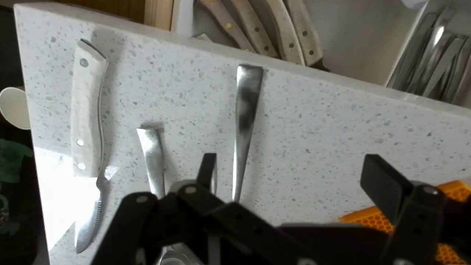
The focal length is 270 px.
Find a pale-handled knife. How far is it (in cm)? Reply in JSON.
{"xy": [90, 63], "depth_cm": 18.4}
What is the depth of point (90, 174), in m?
0.23
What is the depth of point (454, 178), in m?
0.22
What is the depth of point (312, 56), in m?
0.32
